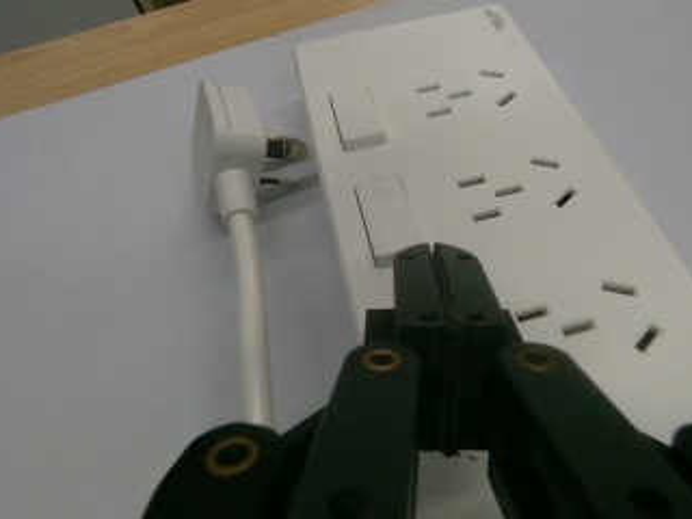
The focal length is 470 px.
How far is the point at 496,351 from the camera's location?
2.92 inches

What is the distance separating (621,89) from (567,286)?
0.120 meters

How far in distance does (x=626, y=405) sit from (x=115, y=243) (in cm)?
16.7

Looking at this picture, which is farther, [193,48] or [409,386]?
[193,48]

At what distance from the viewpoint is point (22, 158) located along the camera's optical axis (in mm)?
206

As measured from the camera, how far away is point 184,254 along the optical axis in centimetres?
16.8

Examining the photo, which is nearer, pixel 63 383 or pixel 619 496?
pixel 619 496

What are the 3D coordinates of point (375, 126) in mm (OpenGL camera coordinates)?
(10, 43, -151)

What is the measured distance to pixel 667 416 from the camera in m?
0.095

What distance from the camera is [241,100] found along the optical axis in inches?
6.14

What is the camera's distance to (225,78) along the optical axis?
0.722 ft

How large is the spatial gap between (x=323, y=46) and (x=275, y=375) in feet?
0.411

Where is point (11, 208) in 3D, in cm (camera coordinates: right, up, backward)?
(-12.8, 2.0, -19.1)

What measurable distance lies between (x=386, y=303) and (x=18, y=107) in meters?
0.242

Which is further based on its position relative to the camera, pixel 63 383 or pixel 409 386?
pixel 63 383

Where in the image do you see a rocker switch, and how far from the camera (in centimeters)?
(390, 221), 13.0 centimeters

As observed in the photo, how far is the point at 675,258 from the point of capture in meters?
0.114

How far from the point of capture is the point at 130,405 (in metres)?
0.140
